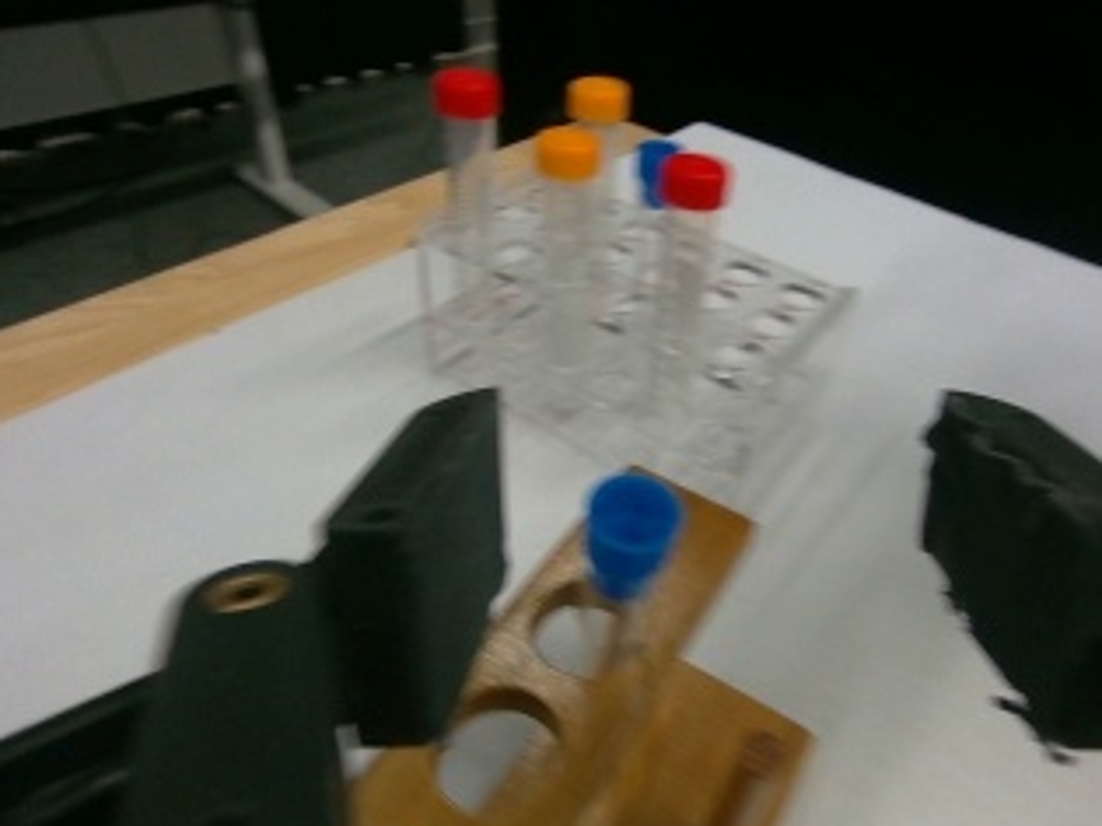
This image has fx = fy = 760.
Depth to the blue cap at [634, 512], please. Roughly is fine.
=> approx. 13cm
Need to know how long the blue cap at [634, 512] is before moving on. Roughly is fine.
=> approx. 2cm
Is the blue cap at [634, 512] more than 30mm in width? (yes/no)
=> no
